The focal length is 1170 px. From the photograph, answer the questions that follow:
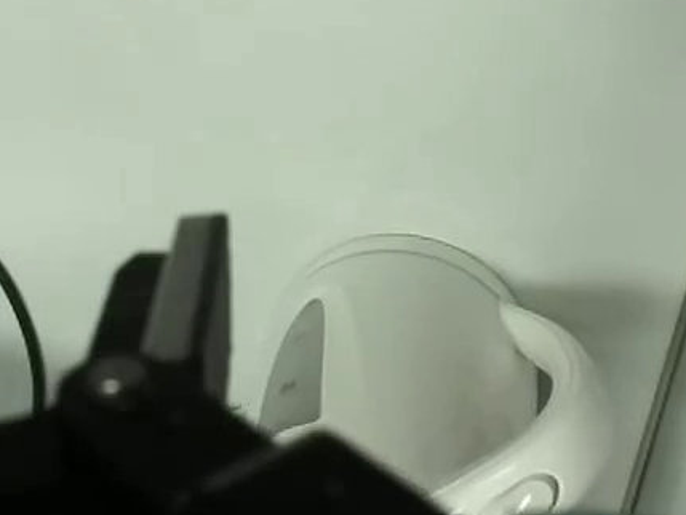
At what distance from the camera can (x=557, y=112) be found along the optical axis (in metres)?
0.675

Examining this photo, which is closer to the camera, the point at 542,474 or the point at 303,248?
the point at 542,474

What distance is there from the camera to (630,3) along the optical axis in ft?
2.129

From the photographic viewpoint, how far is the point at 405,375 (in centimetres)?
58.5

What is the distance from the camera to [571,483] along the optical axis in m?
0.517

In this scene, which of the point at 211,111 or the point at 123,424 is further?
the point at 211,111

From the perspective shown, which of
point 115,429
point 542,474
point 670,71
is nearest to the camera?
point 115,429

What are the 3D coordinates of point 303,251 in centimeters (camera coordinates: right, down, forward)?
(-2.5, -0.4, 72.6)

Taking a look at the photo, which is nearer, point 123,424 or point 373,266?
point 123,424

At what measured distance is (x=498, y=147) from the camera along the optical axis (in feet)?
2.252

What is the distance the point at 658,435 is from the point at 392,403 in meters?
0.265

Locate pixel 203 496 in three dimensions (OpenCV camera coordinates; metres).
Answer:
(-0.011, 0.019, 0.097)

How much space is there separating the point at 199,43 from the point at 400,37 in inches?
4.69

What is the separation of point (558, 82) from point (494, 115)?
41mm

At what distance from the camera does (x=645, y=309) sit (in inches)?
28.00

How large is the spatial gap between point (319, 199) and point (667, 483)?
26.6 centimetres

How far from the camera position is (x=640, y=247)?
2.291 feet

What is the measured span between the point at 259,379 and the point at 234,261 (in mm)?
78

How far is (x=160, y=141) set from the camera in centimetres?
70.9

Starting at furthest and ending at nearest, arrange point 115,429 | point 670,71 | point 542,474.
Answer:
point 670,71 > point 542,474 > point 115,429

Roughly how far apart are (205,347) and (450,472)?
16.55 inches

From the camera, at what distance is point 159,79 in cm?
69.4

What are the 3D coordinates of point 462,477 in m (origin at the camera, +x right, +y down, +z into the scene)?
(0.052, 0.094, 0.522)
